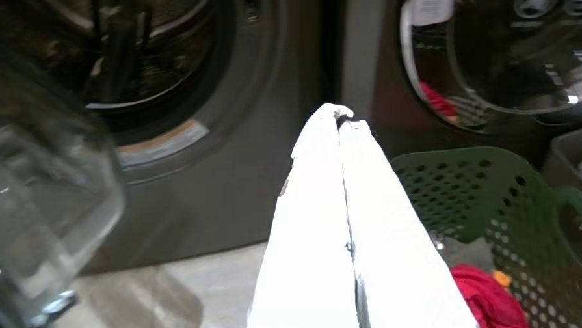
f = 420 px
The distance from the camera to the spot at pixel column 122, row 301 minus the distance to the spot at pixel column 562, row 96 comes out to 0.18 m.
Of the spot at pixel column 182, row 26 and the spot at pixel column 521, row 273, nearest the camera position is the spot at pixel column 521, row 273.
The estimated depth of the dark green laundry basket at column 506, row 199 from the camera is 0.76 m.
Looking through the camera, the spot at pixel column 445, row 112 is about 0.70 m away.
